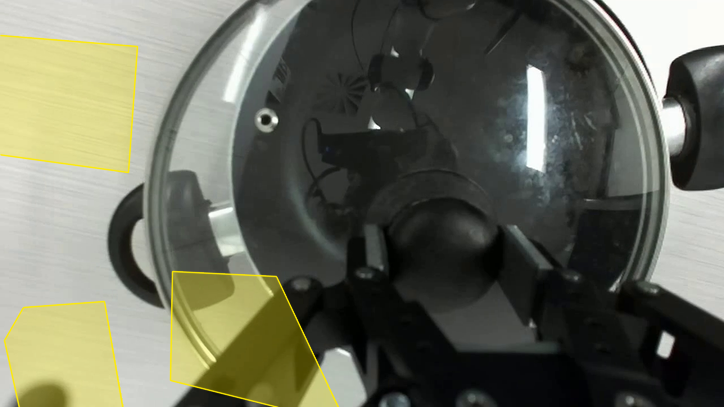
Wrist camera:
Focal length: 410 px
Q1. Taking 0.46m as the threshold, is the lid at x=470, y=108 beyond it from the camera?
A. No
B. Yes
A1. A

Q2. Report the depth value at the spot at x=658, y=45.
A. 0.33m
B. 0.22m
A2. A

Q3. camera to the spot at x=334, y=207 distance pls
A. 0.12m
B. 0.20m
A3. B

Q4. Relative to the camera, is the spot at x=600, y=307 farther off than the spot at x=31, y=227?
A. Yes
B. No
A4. B

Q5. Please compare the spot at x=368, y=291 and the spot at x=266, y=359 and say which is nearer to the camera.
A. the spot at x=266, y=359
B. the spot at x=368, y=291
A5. A

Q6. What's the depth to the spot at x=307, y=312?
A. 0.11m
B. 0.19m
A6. A

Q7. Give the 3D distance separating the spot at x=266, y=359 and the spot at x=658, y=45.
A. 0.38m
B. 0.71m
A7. A

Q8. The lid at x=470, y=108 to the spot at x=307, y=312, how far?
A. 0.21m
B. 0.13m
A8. B

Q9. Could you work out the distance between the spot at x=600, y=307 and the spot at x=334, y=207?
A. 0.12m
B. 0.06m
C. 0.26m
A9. A

